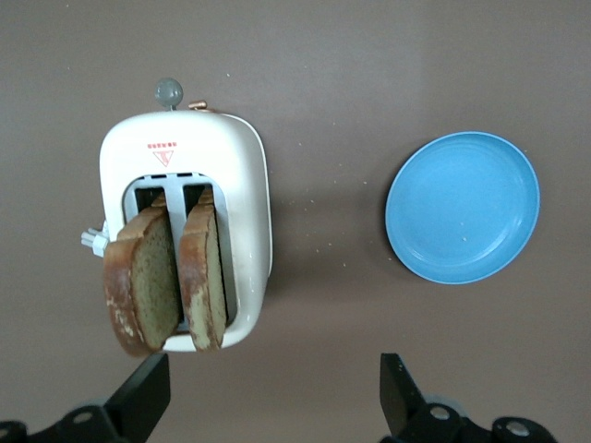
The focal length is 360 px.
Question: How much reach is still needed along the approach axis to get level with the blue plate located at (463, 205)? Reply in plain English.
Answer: I'd say 12.2 in.

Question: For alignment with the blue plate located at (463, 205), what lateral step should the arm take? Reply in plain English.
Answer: 8.9 in right.

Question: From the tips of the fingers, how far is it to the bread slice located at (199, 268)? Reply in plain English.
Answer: The gap is 4.1 in.

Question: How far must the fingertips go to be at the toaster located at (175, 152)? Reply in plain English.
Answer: About 7.9 in.

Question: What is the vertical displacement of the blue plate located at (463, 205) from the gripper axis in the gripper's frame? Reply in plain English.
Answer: Go 2.4 in up.

